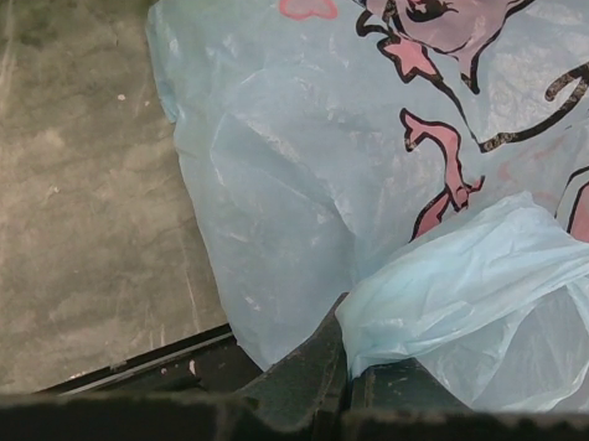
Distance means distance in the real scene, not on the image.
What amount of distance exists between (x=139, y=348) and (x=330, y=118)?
14.0cm

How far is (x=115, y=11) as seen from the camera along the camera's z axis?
26.4 centimetres

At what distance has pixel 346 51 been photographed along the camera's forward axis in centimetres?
23.6

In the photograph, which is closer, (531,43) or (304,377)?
(304,377)

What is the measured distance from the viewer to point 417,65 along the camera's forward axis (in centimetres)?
23.5

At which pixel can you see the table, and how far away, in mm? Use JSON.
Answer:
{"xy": [10, 190], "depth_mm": 244}

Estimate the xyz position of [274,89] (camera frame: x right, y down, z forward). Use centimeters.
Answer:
(-0.7, -5.5, 23.1)

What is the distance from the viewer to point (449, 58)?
237 mm

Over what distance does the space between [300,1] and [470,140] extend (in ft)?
0.32

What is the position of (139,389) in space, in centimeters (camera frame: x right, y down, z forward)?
(-7.1, 7.9, 26.2)

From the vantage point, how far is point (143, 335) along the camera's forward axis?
0.27 meters

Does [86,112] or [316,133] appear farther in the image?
[86,112]

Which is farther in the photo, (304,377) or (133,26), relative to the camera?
(133,26)

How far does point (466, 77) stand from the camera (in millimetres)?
236

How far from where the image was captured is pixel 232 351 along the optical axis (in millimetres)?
281

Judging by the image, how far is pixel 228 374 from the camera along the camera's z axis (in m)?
0.28

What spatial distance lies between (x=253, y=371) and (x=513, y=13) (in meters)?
0.22

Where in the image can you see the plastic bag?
(456, 165)

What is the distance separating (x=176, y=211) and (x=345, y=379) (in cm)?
20.0
